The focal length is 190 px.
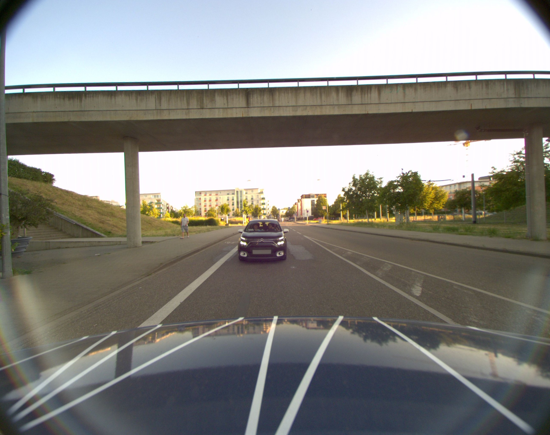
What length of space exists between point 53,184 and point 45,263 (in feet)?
68.7

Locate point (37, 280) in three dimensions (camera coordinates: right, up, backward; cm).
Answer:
(-639, -163, -518)

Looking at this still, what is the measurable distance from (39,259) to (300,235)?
14.9m

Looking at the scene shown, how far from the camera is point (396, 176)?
20107mm

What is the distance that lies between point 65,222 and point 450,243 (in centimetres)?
2554

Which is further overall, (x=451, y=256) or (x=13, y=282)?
(x=451, y=256)

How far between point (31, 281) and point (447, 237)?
62.8 feet

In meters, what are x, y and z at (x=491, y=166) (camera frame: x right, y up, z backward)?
(27.07, 6.62, -24.22)

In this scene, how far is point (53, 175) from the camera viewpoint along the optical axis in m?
20.6

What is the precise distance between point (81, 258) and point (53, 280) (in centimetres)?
360

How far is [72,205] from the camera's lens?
18.1 m

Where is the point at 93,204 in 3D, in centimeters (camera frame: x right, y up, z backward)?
(-2036, 172, -2152)

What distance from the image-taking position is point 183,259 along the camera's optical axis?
24.3ft

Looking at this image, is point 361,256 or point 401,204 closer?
point 361,256

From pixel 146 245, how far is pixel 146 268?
6184 mm

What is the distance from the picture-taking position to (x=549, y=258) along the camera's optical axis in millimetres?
6700

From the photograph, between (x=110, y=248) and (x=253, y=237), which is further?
(x=110, y=248)

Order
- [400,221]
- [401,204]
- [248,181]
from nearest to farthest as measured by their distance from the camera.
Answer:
1. [401,204]
2. [400,221]
3. [248,181]

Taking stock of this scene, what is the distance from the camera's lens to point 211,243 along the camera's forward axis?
11255mm

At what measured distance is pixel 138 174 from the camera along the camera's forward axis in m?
10.1

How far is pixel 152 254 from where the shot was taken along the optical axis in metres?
8.42

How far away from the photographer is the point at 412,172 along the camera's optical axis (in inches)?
767

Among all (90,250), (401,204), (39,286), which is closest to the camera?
(39,286)
